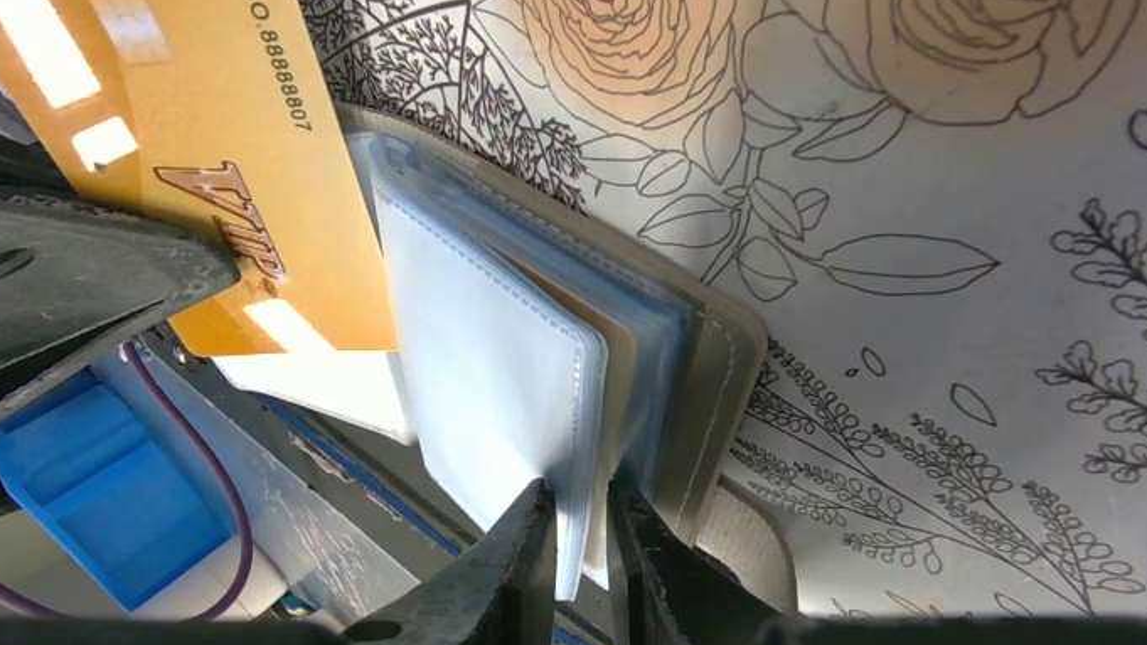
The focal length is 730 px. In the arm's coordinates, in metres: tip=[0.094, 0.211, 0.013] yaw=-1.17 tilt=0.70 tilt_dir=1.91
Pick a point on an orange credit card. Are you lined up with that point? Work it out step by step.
Orange credit card: pixel (165, 83)
Going straight down, the gripper lands at: (582, 492)
Error right in the image ≈ -0.078 m
Error up in the image ≈ 0.068 m
Image right, in the arm's axes = (cos(yaw), sin(yaw)) = (cos(-1.17), sin(-1.17)) = (0.390, -0.921)
Image up, in the arm's axes = (-sin(yaw), cos(yaw)) = (0.921, 0.390)
Move = error right * image right + error up * image up = -0.078 * (0.390, -0.921) + 0.068 * (0.921, 0.390) = (0.032, 0.098) m
New position = tip + move = (0.094, 0.211) + (0.032, 0.098) = (0.126, 0.309) m
Length of the move = sqrt(0.032^2 + 0.098^2) = 0.103 m
Lined up (within 0.02 m)? 0.103 >= 0.02, so no
